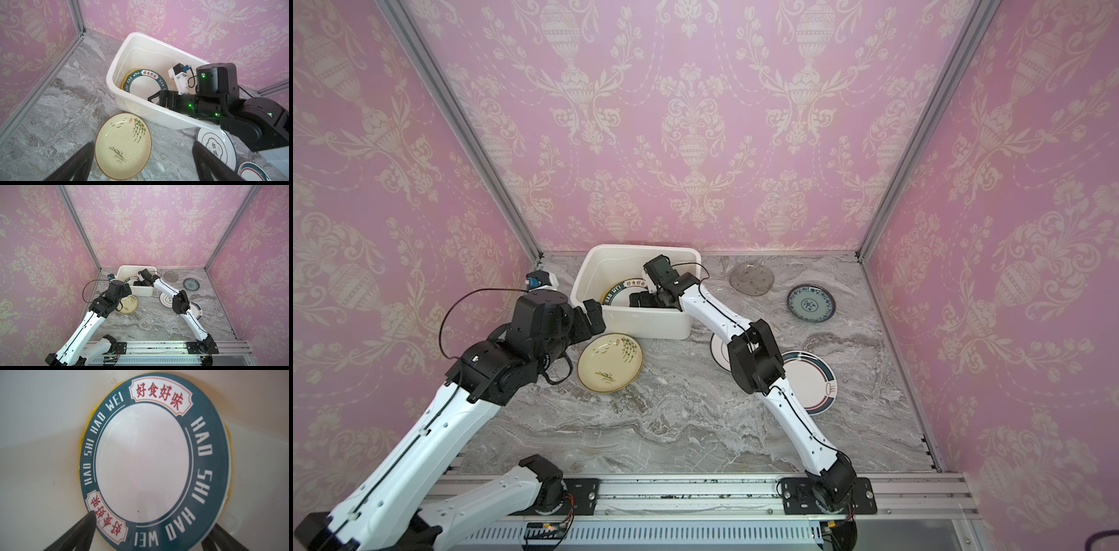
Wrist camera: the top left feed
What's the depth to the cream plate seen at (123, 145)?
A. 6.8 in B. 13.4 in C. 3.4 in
B. 13.4 in
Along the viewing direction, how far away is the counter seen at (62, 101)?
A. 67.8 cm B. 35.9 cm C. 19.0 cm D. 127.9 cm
B. 35.9 cm
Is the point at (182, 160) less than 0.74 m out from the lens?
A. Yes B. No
A. Yes
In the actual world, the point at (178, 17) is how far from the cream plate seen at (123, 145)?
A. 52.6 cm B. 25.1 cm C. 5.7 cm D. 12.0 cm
A. 52.6 cm
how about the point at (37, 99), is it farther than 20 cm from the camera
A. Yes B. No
A. Yes
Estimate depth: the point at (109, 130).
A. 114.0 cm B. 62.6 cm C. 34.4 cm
C. 34.4 cm
